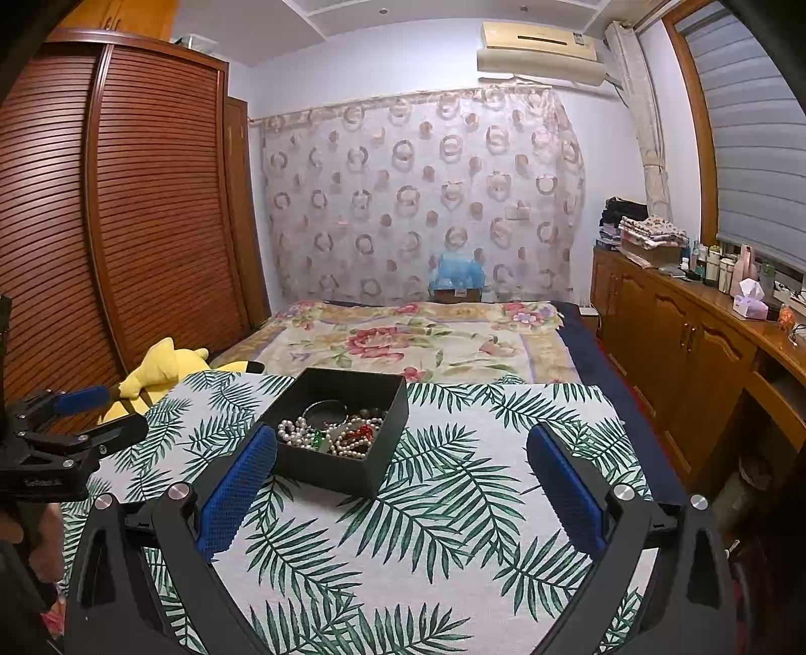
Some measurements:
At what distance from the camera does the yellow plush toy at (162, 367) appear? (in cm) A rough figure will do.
62 centimeters, roughly.
